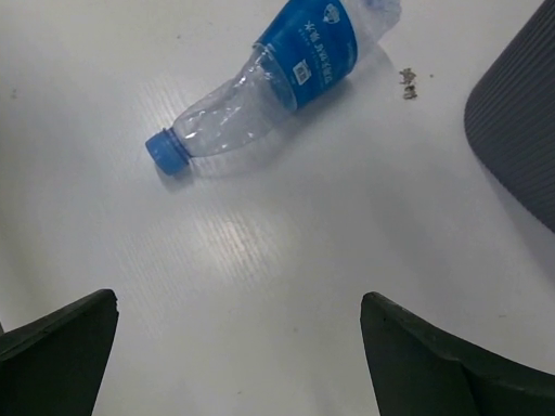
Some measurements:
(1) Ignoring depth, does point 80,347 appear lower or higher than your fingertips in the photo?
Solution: lower
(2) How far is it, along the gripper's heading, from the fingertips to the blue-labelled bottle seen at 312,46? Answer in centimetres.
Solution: 22.1 cm
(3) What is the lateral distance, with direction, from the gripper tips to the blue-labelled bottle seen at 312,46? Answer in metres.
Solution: 0.046 m to the right
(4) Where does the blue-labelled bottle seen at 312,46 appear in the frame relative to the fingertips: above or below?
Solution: above
